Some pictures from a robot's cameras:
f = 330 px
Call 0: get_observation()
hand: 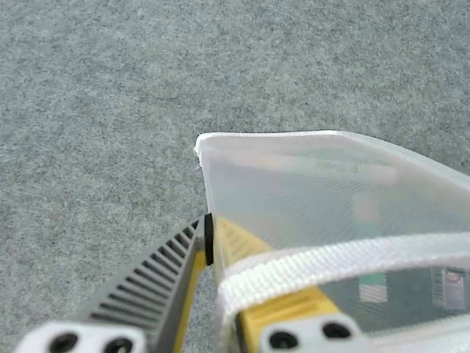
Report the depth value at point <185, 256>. Roughly 107 mm.
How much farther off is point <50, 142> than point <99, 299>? Point <50, 142> sits 196 mm further back.
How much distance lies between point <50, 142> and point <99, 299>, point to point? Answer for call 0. roughly 234 mm
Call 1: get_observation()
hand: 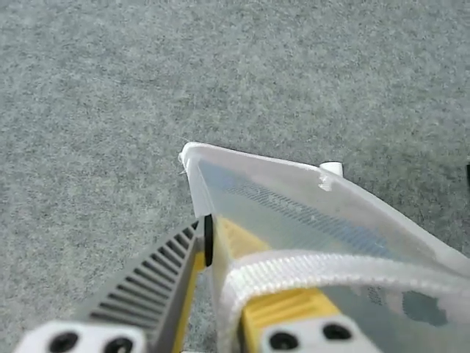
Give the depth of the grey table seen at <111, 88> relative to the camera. Roughly 312 mm.
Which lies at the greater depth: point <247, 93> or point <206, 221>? I think point <247, 93>.
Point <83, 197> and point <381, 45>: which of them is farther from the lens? That's point <381, 45>.
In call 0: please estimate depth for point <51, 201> Around 269 mm.
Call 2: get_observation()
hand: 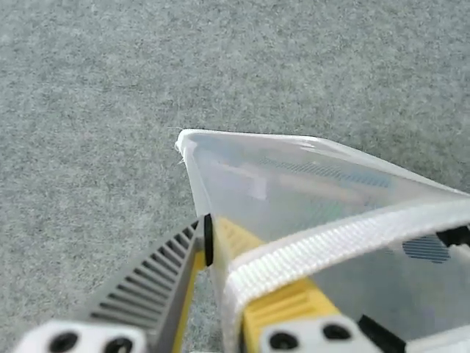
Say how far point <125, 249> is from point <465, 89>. I get 355 mm.
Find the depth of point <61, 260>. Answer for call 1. Estimated at 276 mm.
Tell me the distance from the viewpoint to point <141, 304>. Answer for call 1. I'd estimate 83 mm.
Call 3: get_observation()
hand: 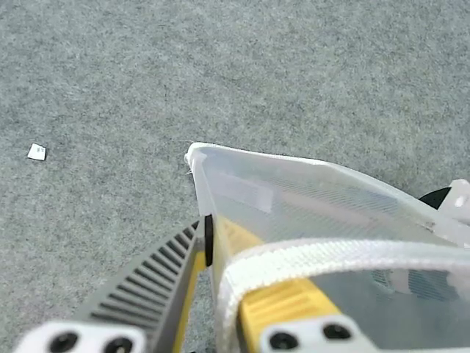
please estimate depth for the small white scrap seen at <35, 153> It's about 287 mm away.
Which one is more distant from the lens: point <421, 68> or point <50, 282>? That would be point <421, 68>.
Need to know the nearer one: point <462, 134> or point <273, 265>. Going with point <273, 265>.
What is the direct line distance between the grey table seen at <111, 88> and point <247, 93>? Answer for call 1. Just about 128 mm.
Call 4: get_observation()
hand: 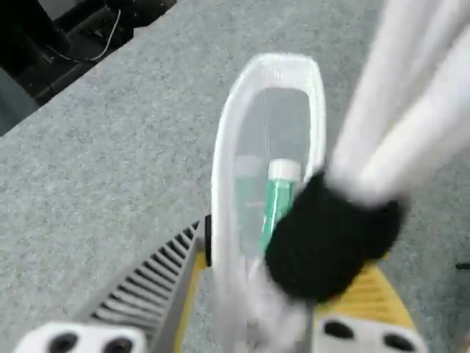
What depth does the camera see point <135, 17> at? Its depth is about 1511 mm.
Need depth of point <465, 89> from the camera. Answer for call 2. It's roughly 330 mm from the lens.
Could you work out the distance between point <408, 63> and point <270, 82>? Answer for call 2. Around 140 mm, point to point.
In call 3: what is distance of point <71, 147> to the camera It's 291 mm away.
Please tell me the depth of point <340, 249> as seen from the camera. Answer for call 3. Its depth is about 101 mm.
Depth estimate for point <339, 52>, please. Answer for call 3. Close to 332 mm.
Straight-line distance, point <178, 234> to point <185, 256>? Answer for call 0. ~14 mm
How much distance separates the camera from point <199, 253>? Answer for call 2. Somewhere near 117 mm.
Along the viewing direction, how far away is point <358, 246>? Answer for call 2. 93 mm.
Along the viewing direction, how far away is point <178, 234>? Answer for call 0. Somewhere near 119 mm.
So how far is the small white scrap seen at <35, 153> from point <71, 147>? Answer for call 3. Around 29 mm.
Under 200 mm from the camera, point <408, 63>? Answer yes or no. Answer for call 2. No.
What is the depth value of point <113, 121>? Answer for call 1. I'd estimate 305 mm.
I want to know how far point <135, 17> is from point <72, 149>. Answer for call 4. It's about 1315 mm.
